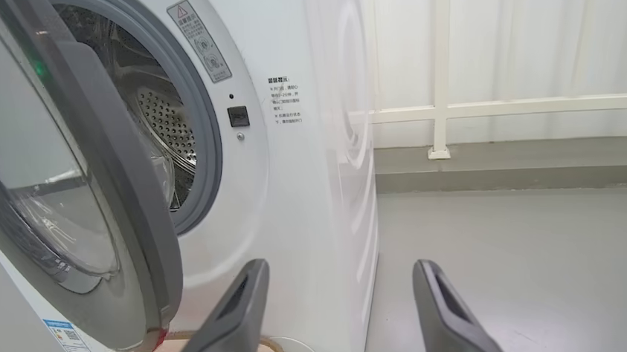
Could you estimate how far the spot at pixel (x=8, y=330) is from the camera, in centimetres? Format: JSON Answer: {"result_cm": 86}
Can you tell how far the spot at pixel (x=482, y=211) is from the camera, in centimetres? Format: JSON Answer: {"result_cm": 102}
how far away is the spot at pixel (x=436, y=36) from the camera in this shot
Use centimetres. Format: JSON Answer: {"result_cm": 106}
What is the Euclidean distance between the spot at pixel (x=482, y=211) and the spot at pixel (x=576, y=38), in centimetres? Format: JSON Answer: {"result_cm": 59}
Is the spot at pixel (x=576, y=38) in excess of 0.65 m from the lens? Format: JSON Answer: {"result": true}
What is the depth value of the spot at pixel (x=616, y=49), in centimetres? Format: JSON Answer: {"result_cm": 106}
